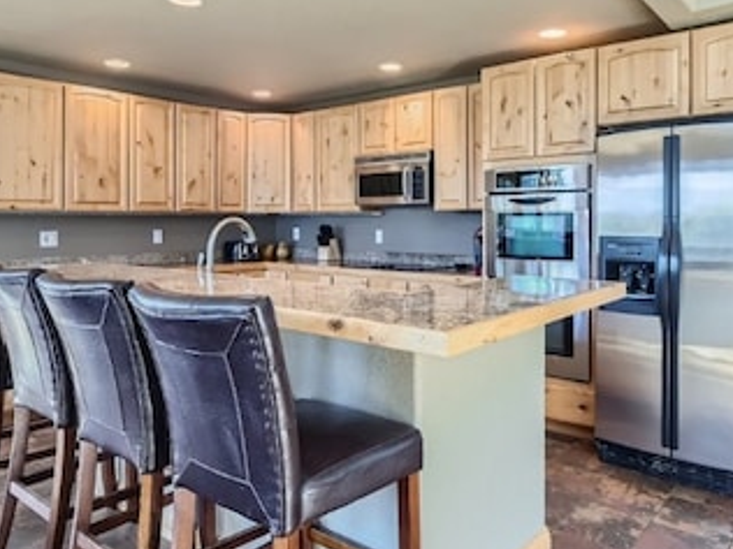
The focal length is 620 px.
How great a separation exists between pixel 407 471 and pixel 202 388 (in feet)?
1.78

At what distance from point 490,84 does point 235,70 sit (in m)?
1.84

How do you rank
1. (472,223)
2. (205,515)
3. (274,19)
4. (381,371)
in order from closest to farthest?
(381,371), (205,515), (274,19), (472,223)

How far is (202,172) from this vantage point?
4912mm

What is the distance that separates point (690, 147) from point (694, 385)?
1.10 m

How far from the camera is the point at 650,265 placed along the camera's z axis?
2873 mm

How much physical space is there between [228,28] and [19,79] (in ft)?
4.89

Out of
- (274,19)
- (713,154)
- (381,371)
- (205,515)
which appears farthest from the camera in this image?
(274,19)

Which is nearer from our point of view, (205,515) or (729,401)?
(205,515)

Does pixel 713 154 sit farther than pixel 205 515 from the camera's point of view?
Yes

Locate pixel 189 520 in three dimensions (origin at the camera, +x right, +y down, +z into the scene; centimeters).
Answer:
(-41, 57, 155)

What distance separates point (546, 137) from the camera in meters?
3.33

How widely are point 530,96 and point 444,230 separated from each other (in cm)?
154

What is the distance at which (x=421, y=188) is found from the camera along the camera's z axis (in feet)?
14.2

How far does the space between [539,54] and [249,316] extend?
321 centimetres

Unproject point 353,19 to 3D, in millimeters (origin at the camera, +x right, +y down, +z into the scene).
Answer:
(-55, -1354, 3179)

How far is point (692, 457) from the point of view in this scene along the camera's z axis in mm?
2818

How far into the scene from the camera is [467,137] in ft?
13.4

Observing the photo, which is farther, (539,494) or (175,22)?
(175,22)

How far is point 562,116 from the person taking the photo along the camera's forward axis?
128 inches

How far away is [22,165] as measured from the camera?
401 cm

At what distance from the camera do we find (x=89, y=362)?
5.80 feet

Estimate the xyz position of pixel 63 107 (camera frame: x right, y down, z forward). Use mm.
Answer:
(-1941, -1105, 4144)
